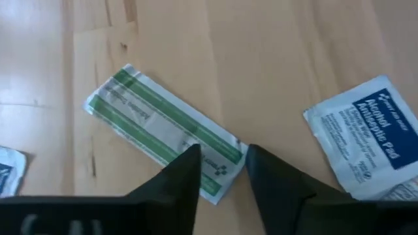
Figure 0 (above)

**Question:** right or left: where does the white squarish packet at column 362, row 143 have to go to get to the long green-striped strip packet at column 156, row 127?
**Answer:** left

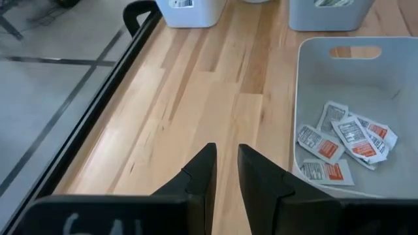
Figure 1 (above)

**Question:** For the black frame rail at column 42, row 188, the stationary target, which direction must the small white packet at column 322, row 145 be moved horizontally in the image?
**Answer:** left

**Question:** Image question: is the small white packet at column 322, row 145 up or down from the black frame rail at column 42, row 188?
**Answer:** up

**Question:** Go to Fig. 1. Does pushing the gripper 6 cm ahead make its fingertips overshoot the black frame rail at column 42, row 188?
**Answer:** no

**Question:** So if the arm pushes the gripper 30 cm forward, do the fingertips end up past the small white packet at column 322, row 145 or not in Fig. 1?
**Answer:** yes

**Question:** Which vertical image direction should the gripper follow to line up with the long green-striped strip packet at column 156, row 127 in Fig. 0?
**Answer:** up

